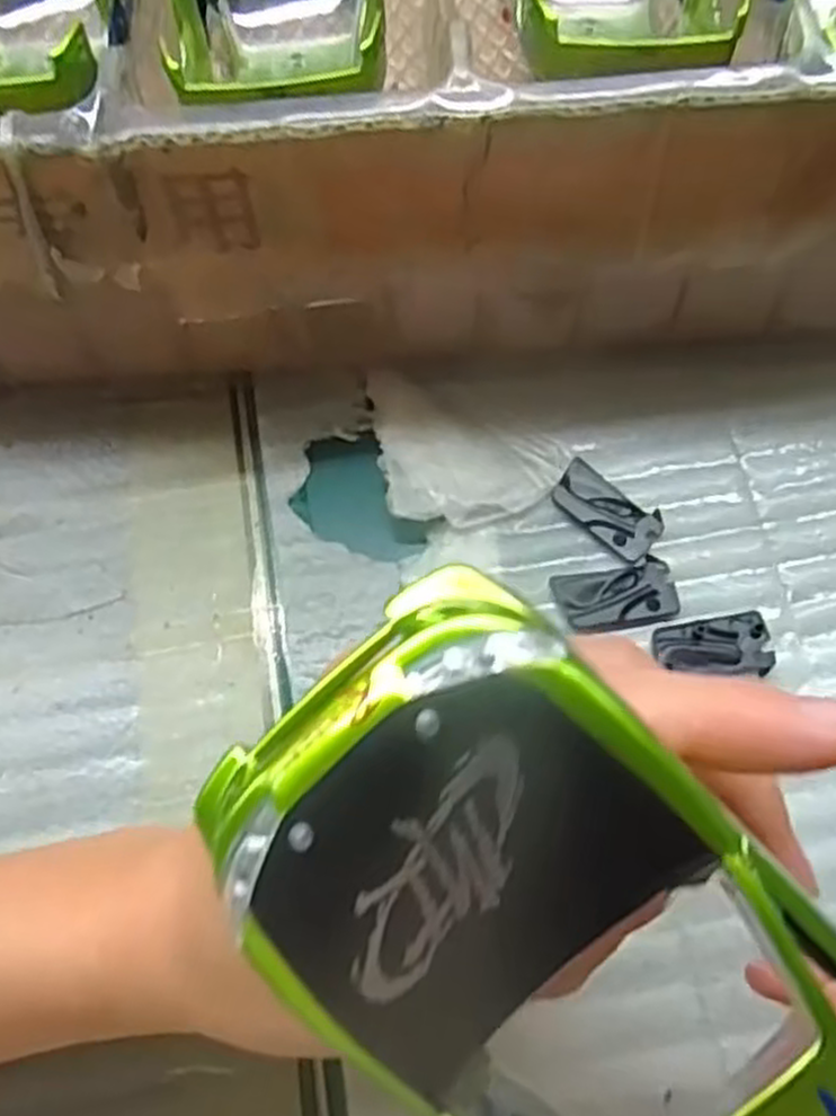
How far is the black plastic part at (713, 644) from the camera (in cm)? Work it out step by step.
Opposite edges: (654, 657), (770, 638)
Real span ≈ 3.3 cm
Apparent span = √((770 - 654)² + (657 - 638)²) = 118 px
Focal length ≈ 890 px
Distance from the camera = focal length · real span / apparent span = 890 · 3.3 / 118 = 24.9 cm
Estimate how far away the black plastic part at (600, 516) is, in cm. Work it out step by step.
Opposite edges: (559, 480), (654, 544)
Real span ≈ 3.4 cm
Apparent span = √((654 - 559)² + (544 - 480)²) = 115 px
Distance from the camera = focal length · real span / apparent span = 890 · 3.4 / 115 = 26.3 cm
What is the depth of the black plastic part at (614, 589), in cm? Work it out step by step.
Opposite edges: (559, 609), (675, 584)
Real span ≈ 3.4 cm
Apparent span = √((675 - 559)² + (609 - 584)²) = 119 px
Distance from the camera = focal length · real span / apparent span = 890 · 3.4 / 119 = 25.4 cm
